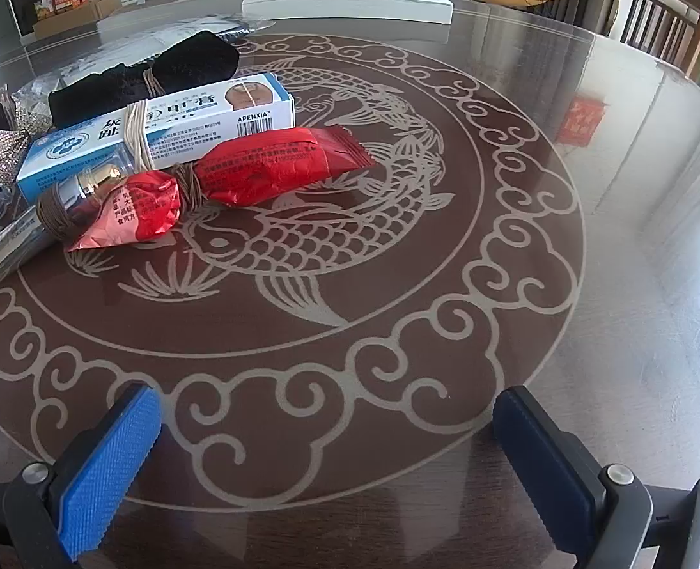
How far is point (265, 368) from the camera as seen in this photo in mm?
122

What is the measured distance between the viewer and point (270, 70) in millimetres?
240

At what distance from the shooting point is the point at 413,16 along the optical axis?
31.9cm

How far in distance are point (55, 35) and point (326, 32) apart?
44.5 cm

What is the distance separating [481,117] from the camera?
0.709 ft

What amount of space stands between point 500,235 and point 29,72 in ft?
1.62

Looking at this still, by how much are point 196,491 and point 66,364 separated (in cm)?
6.9

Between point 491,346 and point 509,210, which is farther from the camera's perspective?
point 509,210

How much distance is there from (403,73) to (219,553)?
282mm

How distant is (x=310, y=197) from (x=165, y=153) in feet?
0.24

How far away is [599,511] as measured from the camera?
0.188ft

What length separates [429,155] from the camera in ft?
0.62

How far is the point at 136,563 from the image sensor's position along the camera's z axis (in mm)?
81

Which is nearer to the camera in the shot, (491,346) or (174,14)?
(491,346)

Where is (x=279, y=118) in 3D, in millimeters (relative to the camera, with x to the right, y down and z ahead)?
(-33, -80, 175)

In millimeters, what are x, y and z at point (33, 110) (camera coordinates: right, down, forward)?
(-216, -120, 186)

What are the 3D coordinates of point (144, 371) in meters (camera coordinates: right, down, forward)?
(-0.068, 0.030, 0.117)

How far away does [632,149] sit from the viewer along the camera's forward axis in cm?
22.0

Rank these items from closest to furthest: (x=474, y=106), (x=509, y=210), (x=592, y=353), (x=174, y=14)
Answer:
(x=592, y=353), (x=509, y=210), (x=474, y=106), (x=174, y=14)

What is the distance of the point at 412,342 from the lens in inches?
5.10

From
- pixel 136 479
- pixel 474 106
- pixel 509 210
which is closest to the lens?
pixel 136 479

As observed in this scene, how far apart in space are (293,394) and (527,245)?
0.12m

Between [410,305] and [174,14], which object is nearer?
[410,305]
